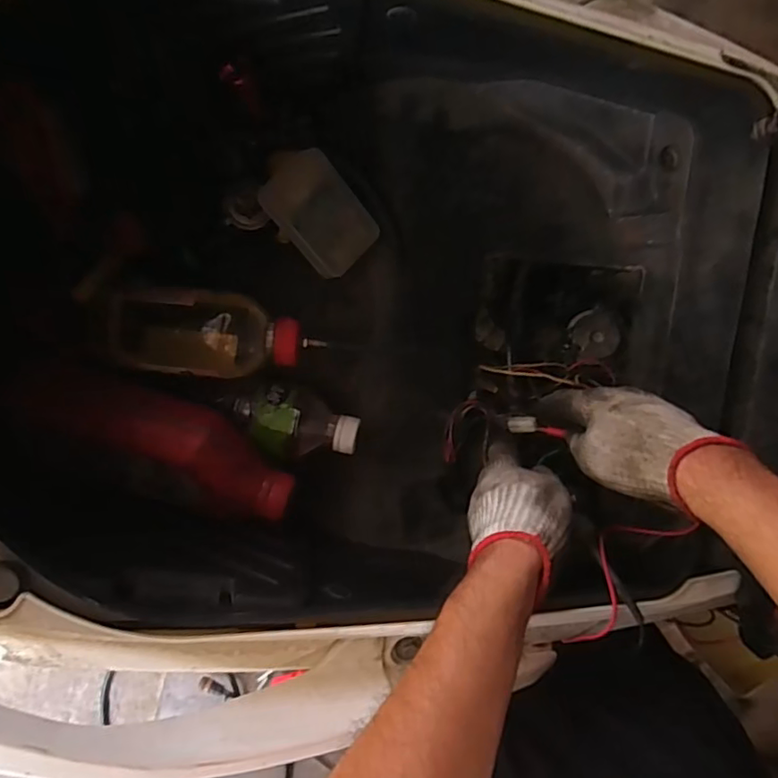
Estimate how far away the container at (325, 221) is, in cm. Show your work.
Edge pixels: (272, 157), (354, 264)
Actual span ≈ 11.5 cm
Apparent span = √((354 - 272)² + (264 - 157)²) = 135 px
Focal length ≈ 570 px
Depth = focal length · actual span / apparent span = 570 · 11.5 / 135 = 48.6 cm
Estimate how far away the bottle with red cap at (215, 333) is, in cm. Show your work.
Edge pixels: (106, 322), (301, 343)
Actual span ≈ 16.2 cm
Apparent span = √((301 - 106)² + (343 - 322)²) = 196 px
Depth = focal length · actual span / apparent span = 570 · 16.2 / 196 = 47.1 cm
